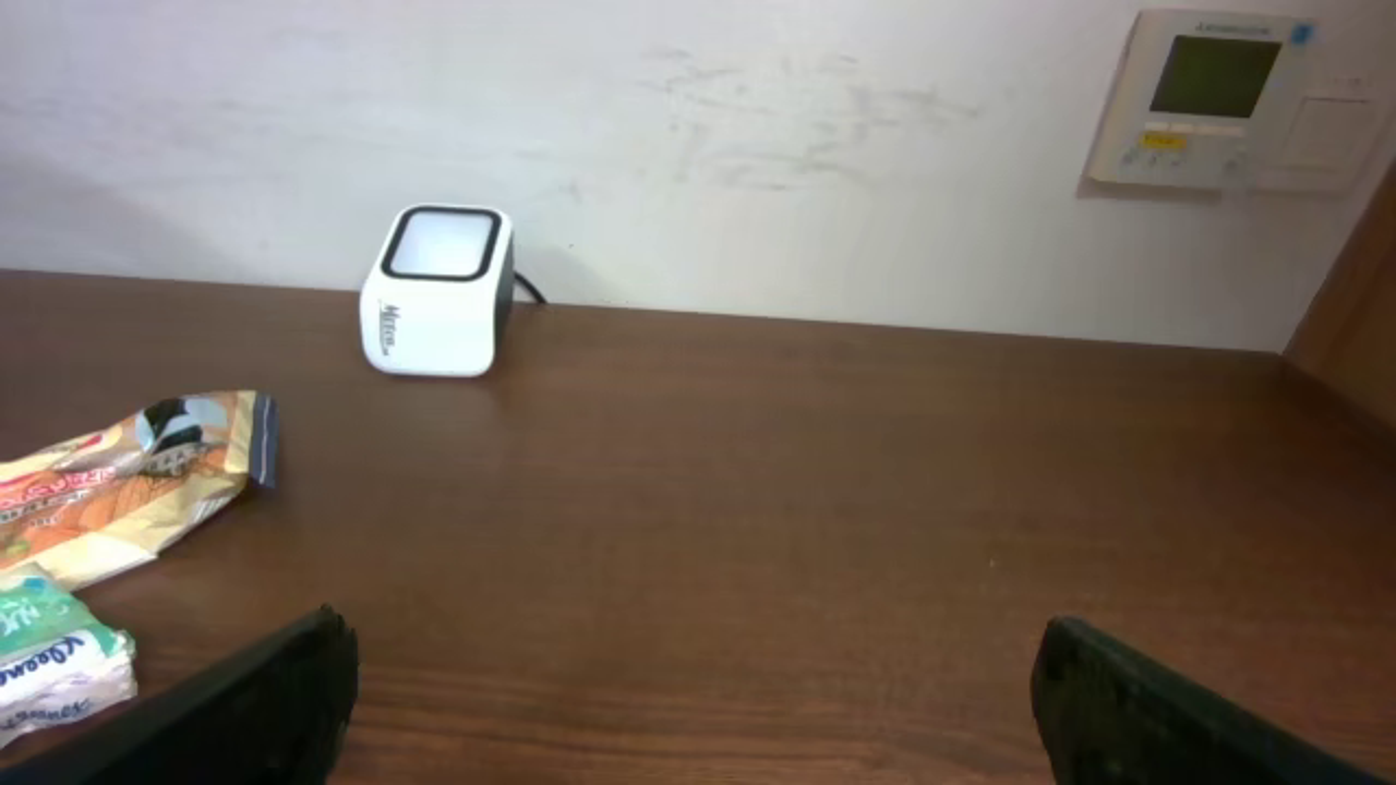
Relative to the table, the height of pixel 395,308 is 5.1 centimetres.
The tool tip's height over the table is 16.9 centimetres.
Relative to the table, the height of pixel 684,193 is 10.4 centimetres.
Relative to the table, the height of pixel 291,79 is 17.0 centimetres.
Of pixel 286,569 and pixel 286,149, pixel 286,569 is lower.
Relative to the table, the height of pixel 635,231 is 6.8 centimetres.
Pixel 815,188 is 11.6 centimetres above the table.
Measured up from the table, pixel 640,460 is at 0.0 centimetres.
